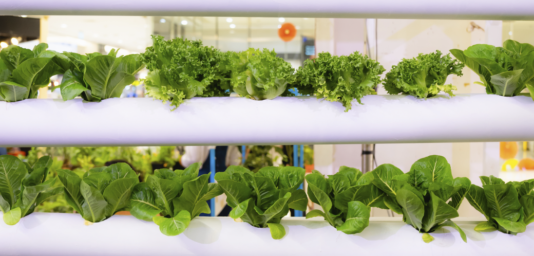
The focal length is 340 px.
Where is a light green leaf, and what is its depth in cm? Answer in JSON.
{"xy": [71, 189], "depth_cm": 78.6}
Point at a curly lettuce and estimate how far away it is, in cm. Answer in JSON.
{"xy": [339, 77], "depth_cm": 73.2}
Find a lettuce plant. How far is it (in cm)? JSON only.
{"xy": [423, 194], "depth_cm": 77.3}
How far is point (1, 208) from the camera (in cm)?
81.7
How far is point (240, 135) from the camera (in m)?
0.746
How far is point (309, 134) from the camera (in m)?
0.746
